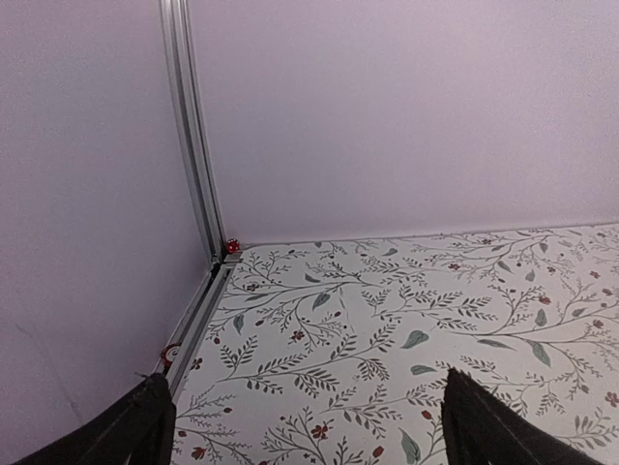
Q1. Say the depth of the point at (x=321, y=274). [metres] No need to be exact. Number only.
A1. 0.42

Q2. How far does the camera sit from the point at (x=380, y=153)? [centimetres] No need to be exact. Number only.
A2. 46

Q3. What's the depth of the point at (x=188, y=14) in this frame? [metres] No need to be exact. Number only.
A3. 0.39

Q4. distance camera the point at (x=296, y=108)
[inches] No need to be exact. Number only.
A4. 17

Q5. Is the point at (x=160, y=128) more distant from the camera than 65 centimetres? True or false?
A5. false

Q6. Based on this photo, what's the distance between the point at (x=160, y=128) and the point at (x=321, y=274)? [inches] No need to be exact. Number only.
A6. 11

